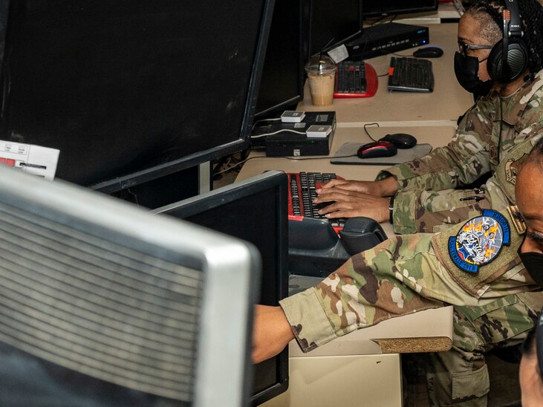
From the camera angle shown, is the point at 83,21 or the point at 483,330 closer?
the point at 83,21

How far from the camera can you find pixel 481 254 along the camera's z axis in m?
1.91

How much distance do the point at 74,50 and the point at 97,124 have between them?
0.40 ft

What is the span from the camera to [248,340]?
50 cm

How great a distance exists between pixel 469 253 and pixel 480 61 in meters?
1.27

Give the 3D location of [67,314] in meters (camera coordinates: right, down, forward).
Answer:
(-0.09, 0.05, 0.56)

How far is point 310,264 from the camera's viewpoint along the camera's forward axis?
8.62ft

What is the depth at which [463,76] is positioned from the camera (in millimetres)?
3091

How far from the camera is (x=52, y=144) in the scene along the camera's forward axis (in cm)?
149

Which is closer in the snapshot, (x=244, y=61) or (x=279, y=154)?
(x=244, y=61)

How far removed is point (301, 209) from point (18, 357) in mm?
2258

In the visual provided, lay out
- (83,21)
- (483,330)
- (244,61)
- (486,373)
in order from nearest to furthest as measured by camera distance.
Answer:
(83,21) → (244,61) → (483,330) → (486,373)

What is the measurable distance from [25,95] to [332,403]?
3.14 feet

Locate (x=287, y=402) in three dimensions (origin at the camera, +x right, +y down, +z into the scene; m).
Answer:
(0.03, 0.34, 2.09)

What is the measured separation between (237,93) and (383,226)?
1.13 m

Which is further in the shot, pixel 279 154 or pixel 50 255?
pixel 279 154

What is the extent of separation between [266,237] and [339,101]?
2180mm

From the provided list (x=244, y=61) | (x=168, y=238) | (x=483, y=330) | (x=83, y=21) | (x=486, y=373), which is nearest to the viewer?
(x=168, y=238)

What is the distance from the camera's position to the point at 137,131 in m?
1.62

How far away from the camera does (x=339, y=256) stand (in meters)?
2.65

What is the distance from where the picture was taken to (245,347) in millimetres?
503

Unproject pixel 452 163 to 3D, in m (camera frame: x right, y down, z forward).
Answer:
(0.47, -0.10, 3.10)

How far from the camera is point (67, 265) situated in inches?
21.9
